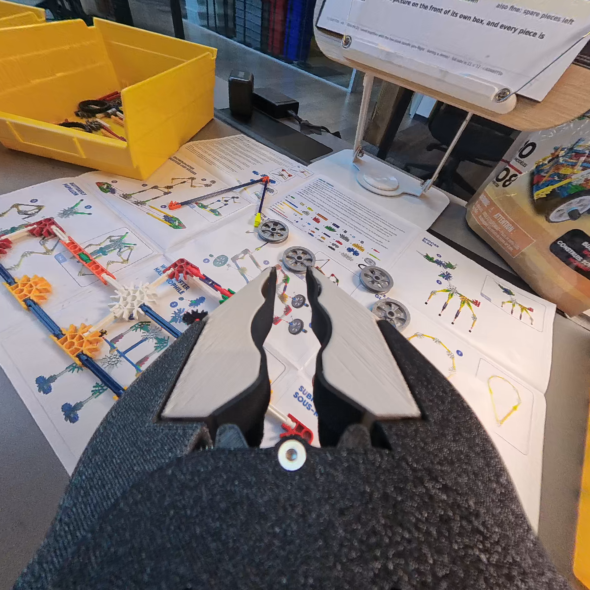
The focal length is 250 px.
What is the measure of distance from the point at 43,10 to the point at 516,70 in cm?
68.0

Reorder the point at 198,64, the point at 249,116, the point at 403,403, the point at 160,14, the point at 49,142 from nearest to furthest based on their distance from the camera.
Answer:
the point at 403,403, the point at 49,142, the point at 198,64, the point at 249,116, the point at 160,14

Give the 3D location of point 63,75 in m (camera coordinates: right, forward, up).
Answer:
(-0.356, 0.380, 0.337)

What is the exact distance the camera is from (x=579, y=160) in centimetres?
28.3

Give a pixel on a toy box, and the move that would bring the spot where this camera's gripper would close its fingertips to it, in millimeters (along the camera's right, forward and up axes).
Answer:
[526, 230], offset (302, 170, 70)

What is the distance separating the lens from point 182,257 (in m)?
0.266

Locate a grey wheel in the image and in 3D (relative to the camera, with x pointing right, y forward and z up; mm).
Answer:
(298, 259), at (4, 290, 42)

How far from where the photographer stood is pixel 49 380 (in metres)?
0.177

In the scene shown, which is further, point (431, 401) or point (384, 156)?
point (384, 156)

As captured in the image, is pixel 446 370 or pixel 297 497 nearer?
pixel 297 497

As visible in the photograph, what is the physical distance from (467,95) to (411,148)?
2.726 m

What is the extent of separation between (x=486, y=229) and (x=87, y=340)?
0.498 meters

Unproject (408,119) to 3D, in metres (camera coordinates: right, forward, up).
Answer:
(1.399, 3.059, 2.170)

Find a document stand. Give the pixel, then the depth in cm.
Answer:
[383, 182], 42.4 cm

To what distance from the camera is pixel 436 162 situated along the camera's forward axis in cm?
230.6

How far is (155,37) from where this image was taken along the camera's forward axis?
424mm

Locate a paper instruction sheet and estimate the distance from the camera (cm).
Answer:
[351, 210], 36.8 cm

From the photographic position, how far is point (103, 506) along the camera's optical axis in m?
0.047

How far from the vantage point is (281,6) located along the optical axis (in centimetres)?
359.2

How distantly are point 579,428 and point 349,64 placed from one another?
0.472 m

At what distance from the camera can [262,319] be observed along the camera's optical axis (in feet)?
0.331
